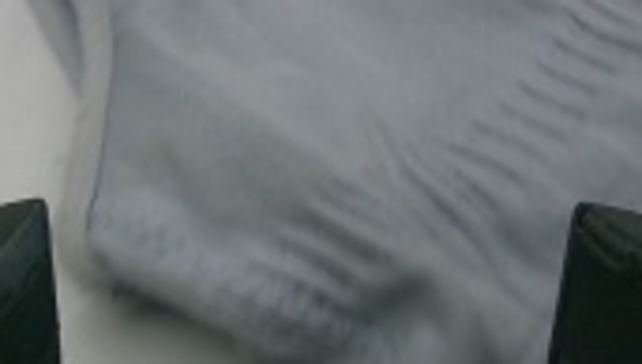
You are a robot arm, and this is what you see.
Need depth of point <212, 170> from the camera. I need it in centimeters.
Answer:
13.8 cm
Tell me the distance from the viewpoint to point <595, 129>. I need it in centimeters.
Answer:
14.4 cm
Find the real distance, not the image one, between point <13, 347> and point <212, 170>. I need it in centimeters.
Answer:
5.5 cm
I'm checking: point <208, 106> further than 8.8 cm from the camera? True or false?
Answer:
true
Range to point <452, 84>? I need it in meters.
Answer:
0.154 m
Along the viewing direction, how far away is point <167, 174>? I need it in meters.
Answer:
0.140 m
